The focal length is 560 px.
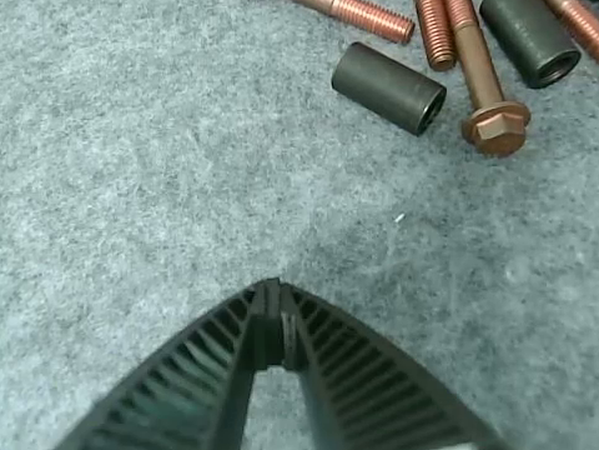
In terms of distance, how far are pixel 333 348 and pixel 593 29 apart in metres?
0.15

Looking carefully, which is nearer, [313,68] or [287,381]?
[287,381]

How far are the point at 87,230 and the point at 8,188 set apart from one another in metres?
0.04

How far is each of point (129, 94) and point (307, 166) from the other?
0.07 m

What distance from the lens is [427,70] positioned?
19.4cm

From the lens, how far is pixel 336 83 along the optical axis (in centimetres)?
18.5

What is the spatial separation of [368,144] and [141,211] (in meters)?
0.08

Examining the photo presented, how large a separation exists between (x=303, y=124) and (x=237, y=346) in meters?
0.10

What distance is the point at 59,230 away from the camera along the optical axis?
19.0 centimetres

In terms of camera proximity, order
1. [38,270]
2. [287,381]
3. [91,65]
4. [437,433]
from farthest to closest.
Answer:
1. [91,65]
2. [38,270]
3. [287,381]
4. [437,433]

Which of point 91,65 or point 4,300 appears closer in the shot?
point 4,300

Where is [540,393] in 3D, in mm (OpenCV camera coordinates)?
(66, 46, 155)

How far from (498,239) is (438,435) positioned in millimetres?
99

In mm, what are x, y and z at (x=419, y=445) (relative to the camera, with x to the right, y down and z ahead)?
(17, 32, 82)

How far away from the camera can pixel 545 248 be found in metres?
0.17

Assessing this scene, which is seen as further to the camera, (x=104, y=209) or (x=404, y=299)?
(x=104, y=209)

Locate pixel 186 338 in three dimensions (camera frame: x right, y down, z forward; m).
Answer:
(-0.021, 0.021, 0.108)

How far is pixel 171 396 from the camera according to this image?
93 mm

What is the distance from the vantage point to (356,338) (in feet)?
0.36

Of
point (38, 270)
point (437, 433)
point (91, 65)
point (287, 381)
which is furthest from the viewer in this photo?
point (91, 65)

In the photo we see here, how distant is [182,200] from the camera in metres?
0.19

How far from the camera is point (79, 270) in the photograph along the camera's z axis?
18.4cm

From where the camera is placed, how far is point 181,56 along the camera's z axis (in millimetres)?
209
